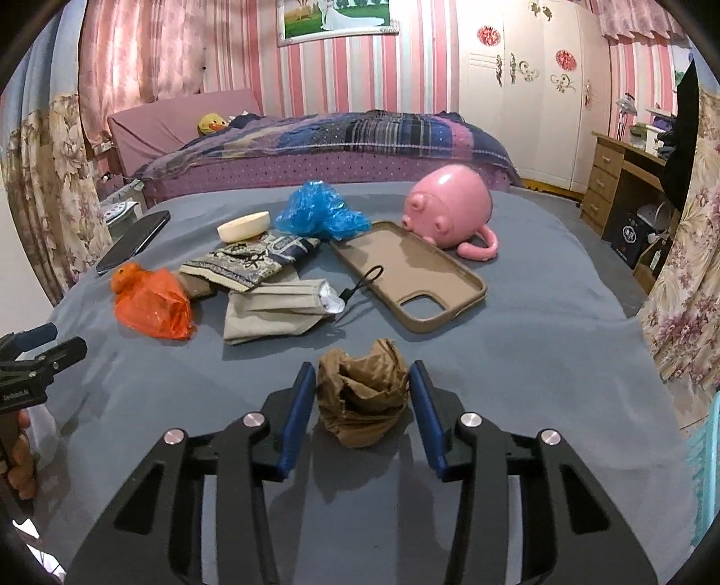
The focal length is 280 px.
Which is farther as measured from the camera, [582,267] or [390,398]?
[582,267]

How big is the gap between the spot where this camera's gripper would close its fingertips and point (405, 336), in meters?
0.058

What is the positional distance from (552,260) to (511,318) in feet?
0.391

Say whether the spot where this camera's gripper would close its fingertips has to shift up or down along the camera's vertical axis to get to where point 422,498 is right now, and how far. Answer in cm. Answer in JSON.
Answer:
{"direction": "down", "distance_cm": 5.7}

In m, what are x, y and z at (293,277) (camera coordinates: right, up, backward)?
(-0.056, 0.015, -0.228)

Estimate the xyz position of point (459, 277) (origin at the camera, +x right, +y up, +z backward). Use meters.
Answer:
(0.081, 0.015, -0.217)

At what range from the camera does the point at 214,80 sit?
190.8cm

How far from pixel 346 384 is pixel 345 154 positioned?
1117 mm

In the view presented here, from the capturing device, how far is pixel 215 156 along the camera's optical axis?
3.727 ft

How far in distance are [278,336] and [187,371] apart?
71 millimetres

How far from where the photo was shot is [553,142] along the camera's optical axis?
1.765 meters

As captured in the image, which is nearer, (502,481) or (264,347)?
(502,481)

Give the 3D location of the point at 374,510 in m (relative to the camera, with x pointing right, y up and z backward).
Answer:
(0.006, -0.097, -0.098)

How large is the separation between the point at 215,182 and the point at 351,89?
6.901ft

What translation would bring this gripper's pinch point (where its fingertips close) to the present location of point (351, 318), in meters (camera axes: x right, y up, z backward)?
(-0.008, 0.020, -0.066)

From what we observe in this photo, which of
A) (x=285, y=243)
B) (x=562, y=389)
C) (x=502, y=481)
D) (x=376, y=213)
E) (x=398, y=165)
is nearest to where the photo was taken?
(x=502, y=481)

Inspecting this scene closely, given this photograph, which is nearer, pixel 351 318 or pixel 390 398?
pixel 390 398

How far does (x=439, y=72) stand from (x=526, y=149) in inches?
47.47

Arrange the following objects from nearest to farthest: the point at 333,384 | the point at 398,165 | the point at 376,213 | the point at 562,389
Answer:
the point at 333,384, the point at 562,389, the point at 376,213, the point at 398,165

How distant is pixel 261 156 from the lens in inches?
43.15

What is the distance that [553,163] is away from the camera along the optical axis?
6.182 ft

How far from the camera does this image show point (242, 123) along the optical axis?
2.093 m

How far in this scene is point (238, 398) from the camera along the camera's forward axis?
0.146m

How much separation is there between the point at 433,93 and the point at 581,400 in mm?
3093

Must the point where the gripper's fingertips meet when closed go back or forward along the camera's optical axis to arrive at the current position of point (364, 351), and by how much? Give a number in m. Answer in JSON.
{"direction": "forward", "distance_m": 0.043}

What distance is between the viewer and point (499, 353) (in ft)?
0.528

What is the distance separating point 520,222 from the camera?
30.3 centimetres
